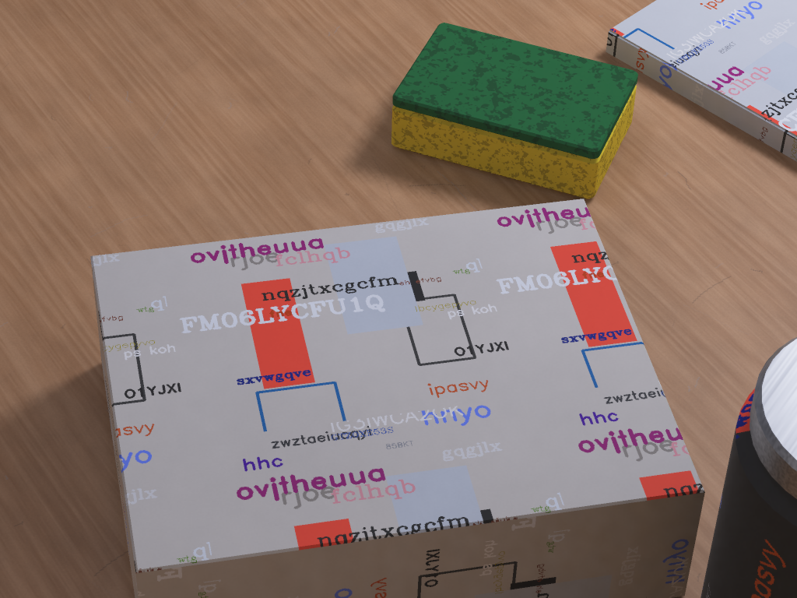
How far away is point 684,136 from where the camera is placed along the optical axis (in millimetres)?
981

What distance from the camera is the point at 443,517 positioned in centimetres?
72.4

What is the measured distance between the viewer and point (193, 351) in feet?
2.560

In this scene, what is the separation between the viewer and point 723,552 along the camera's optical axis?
0.685 meters

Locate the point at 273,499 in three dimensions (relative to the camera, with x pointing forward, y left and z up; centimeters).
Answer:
(72.8, 4.5, -7.2)

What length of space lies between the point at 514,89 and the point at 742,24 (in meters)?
0.145

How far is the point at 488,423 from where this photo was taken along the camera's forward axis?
0.757 metres

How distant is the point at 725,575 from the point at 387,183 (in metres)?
0.323

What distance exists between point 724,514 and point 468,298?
16.5cm

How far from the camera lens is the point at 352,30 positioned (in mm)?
1036

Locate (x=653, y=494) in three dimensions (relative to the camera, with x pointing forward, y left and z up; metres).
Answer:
(0.734, -0.092, -0.070)

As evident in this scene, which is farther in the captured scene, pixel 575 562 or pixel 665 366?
pixel 665 366

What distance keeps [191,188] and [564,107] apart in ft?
0.581

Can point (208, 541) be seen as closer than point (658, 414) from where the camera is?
Yes

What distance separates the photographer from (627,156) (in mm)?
969

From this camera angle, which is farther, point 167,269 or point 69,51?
point 69,51

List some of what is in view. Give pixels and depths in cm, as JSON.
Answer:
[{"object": "box", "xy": [392, 415], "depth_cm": 75.9}]

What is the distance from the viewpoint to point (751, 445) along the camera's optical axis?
656mm
